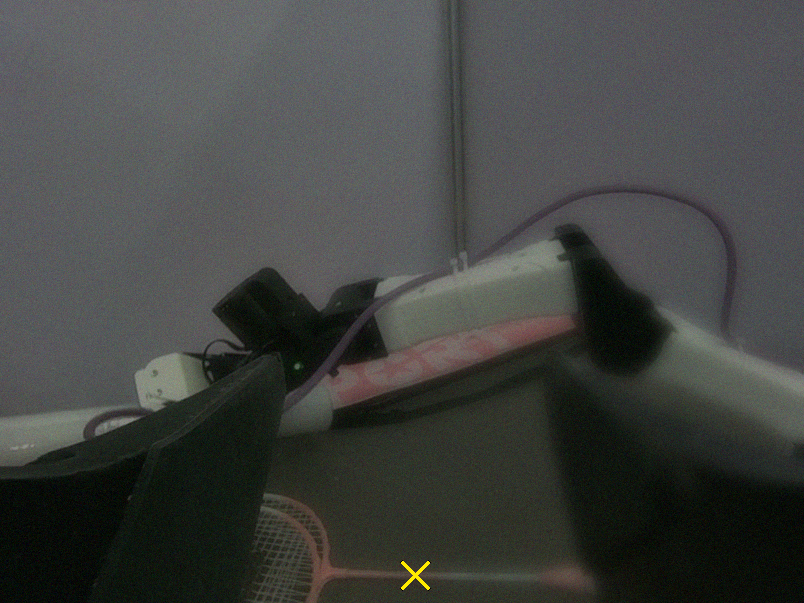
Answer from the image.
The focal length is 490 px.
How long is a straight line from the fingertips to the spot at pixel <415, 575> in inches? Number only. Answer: 17.3
